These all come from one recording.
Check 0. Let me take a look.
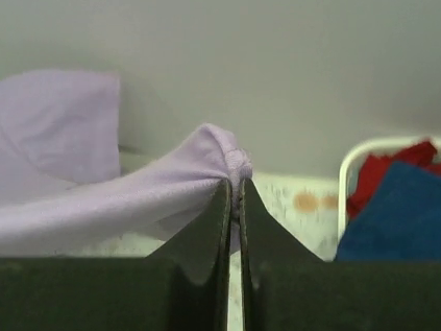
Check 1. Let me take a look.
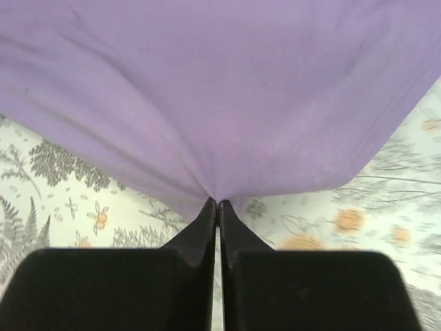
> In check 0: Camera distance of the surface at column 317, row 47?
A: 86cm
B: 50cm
B: 50cm
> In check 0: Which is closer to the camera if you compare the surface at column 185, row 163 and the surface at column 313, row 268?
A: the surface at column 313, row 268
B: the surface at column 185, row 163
A: the surface at column 313, row 268
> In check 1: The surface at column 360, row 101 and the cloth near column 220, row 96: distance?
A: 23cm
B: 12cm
B: 12cm
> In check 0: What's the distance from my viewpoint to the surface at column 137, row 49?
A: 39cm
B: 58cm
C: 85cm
B: 58cm
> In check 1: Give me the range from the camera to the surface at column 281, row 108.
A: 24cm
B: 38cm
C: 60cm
A: 24cm
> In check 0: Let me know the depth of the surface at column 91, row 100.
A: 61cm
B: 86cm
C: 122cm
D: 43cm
A: 61cm
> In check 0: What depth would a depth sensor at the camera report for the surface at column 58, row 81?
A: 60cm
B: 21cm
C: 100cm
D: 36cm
A: 60cm
